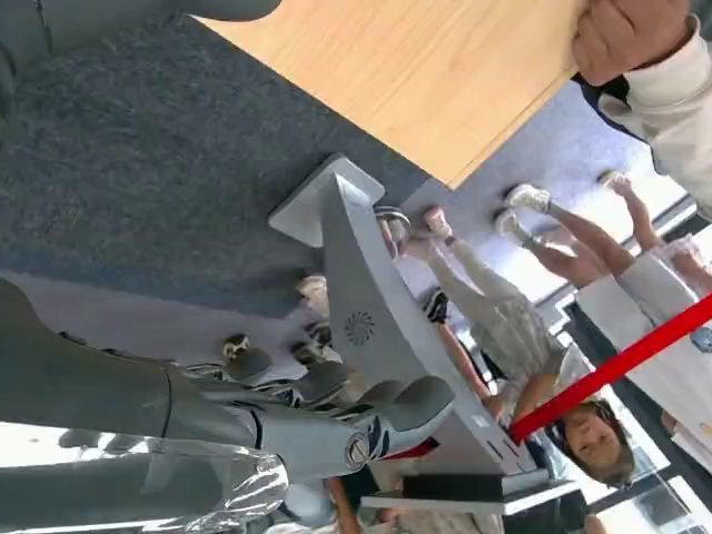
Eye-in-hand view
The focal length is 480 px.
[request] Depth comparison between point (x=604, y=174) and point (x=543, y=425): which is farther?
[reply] Point (x=604, y=174).
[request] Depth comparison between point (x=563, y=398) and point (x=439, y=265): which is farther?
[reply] Point (x=439, y=265).
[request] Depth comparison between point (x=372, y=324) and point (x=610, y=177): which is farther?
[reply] Point (x=610, y=177).
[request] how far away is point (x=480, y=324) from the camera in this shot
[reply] 1.72 m.
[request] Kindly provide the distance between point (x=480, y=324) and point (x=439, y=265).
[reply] 0.37 m.
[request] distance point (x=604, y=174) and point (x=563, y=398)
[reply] 1.45 m.
